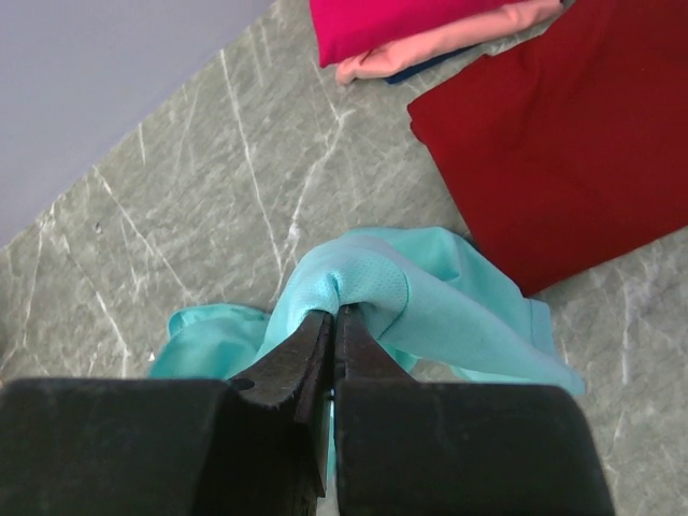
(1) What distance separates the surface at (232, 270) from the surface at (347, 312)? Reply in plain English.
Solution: The distance is about 15.0 inches.
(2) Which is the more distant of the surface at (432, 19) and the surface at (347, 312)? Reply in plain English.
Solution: Probably the surface at (432, 19).
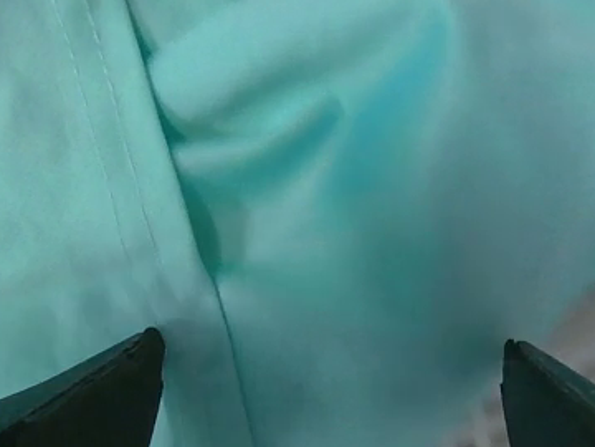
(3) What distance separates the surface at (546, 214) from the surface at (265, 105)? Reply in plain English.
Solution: The distance is about 2.8 inches.
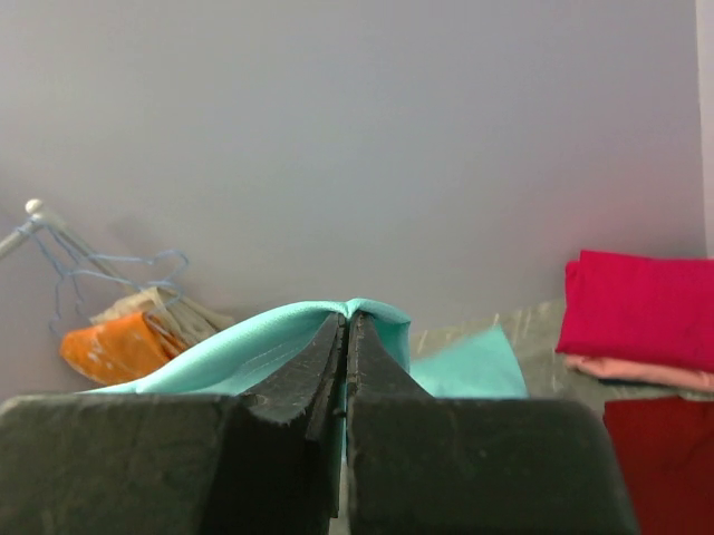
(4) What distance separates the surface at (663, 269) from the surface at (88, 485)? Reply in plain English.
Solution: The distance is about 30.3 inches.
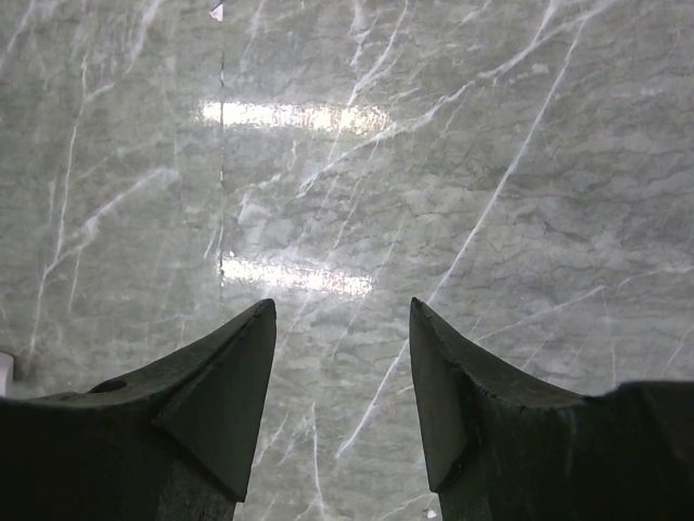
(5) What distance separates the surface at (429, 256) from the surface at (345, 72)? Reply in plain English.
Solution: The distance is about 5.0 inches.
